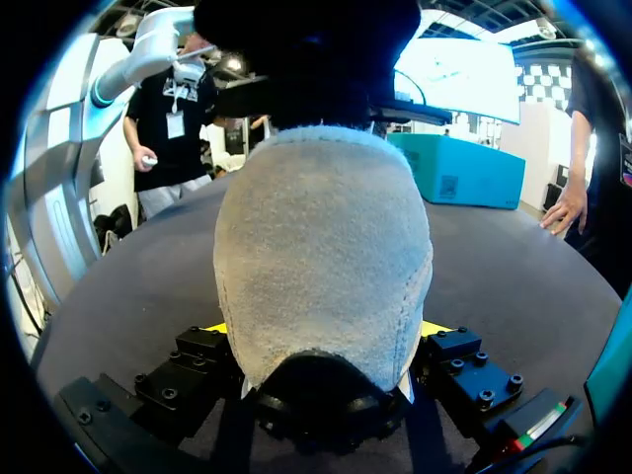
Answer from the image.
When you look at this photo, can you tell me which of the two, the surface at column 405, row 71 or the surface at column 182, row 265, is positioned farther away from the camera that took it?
surface at column 405, row 71
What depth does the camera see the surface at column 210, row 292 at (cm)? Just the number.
16.7
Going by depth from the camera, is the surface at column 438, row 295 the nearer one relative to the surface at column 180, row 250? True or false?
true
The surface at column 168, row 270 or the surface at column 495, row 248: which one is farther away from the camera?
surface at column 495, row 248
